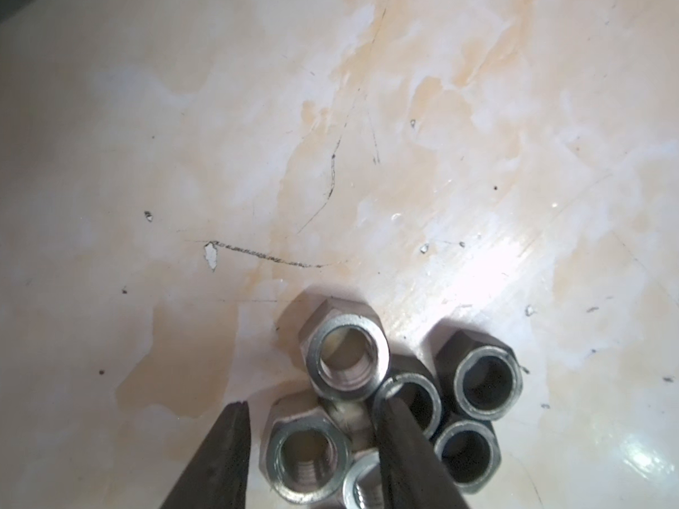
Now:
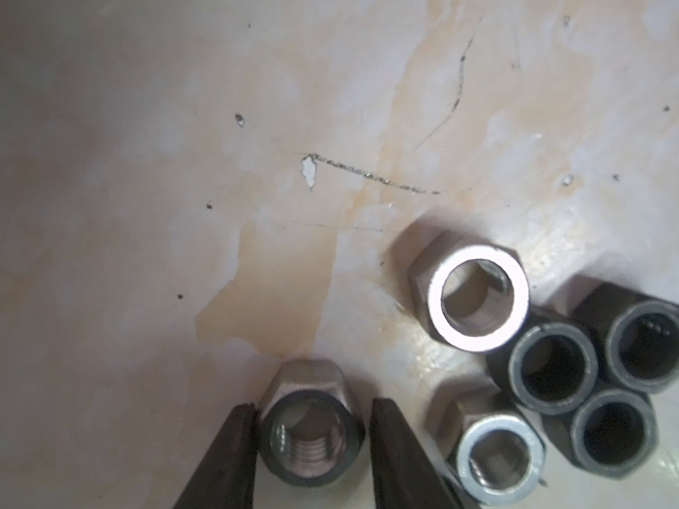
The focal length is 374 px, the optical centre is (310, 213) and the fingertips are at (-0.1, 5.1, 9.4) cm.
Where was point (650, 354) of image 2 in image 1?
[493, 387]
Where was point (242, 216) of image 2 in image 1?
[154, 297]
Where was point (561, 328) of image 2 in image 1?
[410, 377]
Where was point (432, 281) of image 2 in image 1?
[313, 345]
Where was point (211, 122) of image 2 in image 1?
[123, 220]
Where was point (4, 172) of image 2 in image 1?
out of view
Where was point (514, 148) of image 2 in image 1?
[380, 226]
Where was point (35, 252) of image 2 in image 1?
out of view
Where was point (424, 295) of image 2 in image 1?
[309, 356]
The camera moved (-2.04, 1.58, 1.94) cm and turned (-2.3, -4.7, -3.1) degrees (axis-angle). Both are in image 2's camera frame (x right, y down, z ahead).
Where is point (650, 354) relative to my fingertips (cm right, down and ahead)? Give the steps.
Same point in image 1: (493, 387)
Lens distortion: small
With the camera's turn undone = (493, 387) rotated by (2.3, 4.7, 3.1) degrees = (519, 387)
Parallax in x = 519 − 650 = -131 px
Pixels from centre = 519 − 310 = 209 px
Depth = (focal length × move right − pixels from centre × move ahead) / parallax = (374 × (-2.04) − 209 × 1.94) / (-131) = (-762.96 − 405.46) / (-131) = -1168.42 / (-131) = 8.9 cm
Right of the camera ≈ 8.1 cm
Down from the camera ≈ 3.2 cm
Offset = (right, down, depth) − fingertips = (8.1, 3.2, 8.9) − (-0.1, 5.1, 9.4) = (8.2, -1.9, -0.5) cm
Would closing now pinch that exact spot? no
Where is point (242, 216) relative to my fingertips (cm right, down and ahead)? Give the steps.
Same point in image 1: (154, 297)
Lens distortion: small
With the camera's turn undone = (154, 297) rotated by (2.3, 4.7, 3.1) degrees = (186, 272)
Parallax in x = 186 − 242 = -56 px
Pixels from centre = 186 − 310 = -124 px
Depth = (focal length × move right − pixels from centre × move ahead) / parallax = (374 × (-2.04) − (-124) × 1.94) / (-56) = (-762.96 − (-240.56)) / (-56) = -522.4 / (-56) = 9.3 cm
Right of the camera = (x − centre x) × depth / focal length = (242 − 310) × 9.3 / 374 = -1.7 cm
Down from the camera = (y − centre y) × depth / focal length = (216 − 213) × 9.3 / 374 = 0.1 cm
Offset = (right, down, depth) − fingertips = (-1.7, 0.1, 9.3) − (-0.1, 5.1, 9.4) = (-1.6, -5.0, -0.1) cm
Would closing now pinch that exact spot? no
